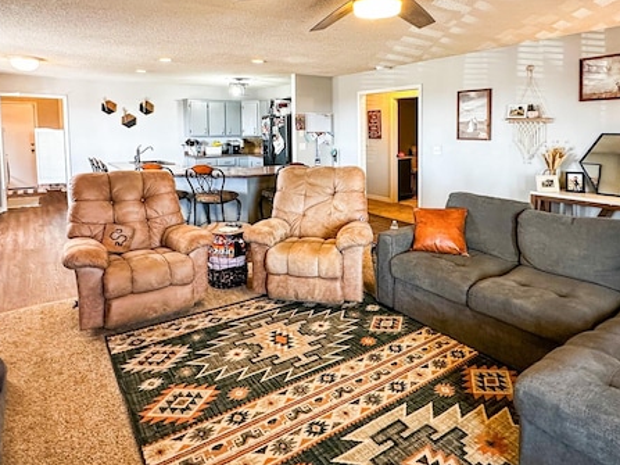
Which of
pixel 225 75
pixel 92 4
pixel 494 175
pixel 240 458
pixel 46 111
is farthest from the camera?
pixel 46 111

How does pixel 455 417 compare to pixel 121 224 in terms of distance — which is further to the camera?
pixel 121 224

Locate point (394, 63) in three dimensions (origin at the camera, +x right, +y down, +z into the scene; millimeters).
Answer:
(1223, -2433, 6539)

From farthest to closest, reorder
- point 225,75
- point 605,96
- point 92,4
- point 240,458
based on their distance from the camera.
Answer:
point 225,75
point 605,96
point 92,4
point 240,458

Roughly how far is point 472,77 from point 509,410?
4.68 m

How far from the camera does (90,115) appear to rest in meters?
9.14

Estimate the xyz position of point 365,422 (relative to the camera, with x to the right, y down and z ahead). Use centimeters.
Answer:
(27, 90, 221)

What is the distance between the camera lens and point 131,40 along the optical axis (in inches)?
200

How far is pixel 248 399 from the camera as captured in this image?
2442 mm

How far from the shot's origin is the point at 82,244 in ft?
10.7

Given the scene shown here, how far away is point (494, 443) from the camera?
203 centimetres

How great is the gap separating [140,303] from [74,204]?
1.05 m

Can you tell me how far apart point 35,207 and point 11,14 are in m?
5.51

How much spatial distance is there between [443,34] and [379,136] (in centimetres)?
441

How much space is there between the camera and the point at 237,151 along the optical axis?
10.2 metres

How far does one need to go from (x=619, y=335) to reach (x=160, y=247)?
3.13 m

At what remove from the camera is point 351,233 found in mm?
3548

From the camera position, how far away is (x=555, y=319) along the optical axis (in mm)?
2331

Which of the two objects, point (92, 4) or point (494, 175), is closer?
point (92, 4)

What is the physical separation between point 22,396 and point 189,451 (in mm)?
1078

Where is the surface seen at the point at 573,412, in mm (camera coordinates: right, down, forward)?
(899, 613, 1547)

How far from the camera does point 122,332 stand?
3.28 metres

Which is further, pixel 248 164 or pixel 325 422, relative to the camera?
pixel 248 164
